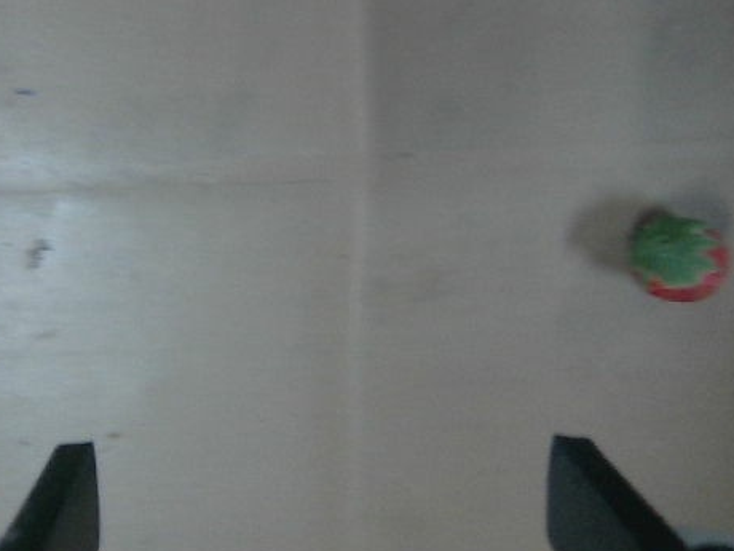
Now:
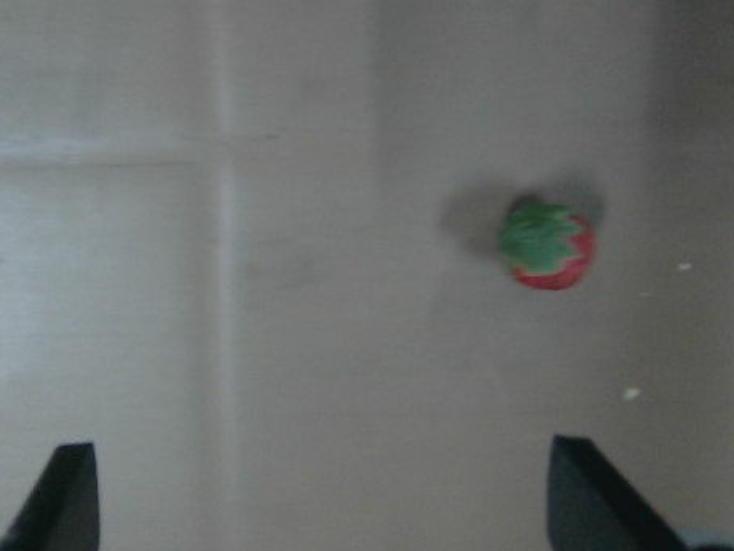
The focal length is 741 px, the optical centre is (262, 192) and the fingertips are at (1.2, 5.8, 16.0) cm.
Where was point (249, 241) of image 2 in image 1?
[381, 256]
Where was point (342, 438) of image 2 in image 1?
[463, 448]
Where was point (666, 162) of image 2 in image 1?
out of view
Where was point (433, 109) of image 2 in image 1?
[565, 126]
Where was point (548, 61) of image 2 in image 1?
[678, 80]
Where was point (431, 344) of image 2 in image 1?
[556, 355]
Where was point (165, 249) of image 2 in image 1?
[298, 265]
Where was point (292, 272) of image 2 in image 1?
[422, 286]
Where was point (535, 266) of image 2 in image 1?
[672, 279]
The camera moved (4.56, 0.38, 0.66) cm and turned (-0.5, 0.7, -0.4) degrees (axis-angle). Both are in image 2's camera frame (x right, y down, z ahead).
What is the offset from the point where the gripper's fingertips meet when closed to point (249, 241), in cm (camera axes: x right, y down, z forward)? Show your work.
Match in image 1: (381, 256)
Lens distortion: small
Corrected for the turn = (381, 256) rotated by (0.5, -0.7, 0.4) degrees = (371, 250)
Parallax in x = 371 - 249 = 122 px
Pixels from centre = 371 - 262 = 109 px
Depth = (focal length * move right - pixels from centre * move ahead) / parallax = (741 * 4.56 - 109 * 0.66) / 122 = (3378.96 - 71.94) / 122 = 3307.02 / 122 = 27.1 cm
Right of the camera = (x - centre x) * depth / focal length = (249 - 262) * 27.1 / 741 = -0.5 cm
Down from the camera = (y - centre y) * depth / focal length = (241 - 192) * 27.1 / 741 = 1.8 cm
From the fingertips = (right, down, depth) - fingertips = (-0.5, 1.8, 27.1) - (1.2, 5.8, 16.0) = (-1.7, -4.0, 11.1) cm
Between the fingers? no
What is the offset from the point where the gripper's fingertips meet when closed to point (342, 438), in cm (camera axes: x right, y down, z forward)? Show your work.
Match in image 1: (463, 448)
Lens distortion: small
Corrected for the turn = (463, 448) rotated by (0.5, -0.7, 0.4) degrees = (451, 441)
Parallax in x = 451 - 342 = 109 px
Pixels from centre = 451 - 262 = 189 px
Depth = (focal length * move right - pixels from centre * move ahead) / parallax = (741 * 4.56 - 189 * 0.66) / 109 = (3378.96 - 124.74) / 109 = 3254.22 / 109 = 29.9 cm
Right of the camera = (x - centre x) * depth / focal length = (342 - 262) * 29.9 / 741 = 3.2 cm
Down from the camera = (y - centre y) * depth / focal length = (438 - 192) * 29.9 / 741 = 9.9 cm
From the fingertips = (right, down, depth) - fingertips = (3.2, 9.9, 29.9) - (1.2, 5.8, 16.0) = (2.0, 4.1, 13.9) cm
Between the fingers? no
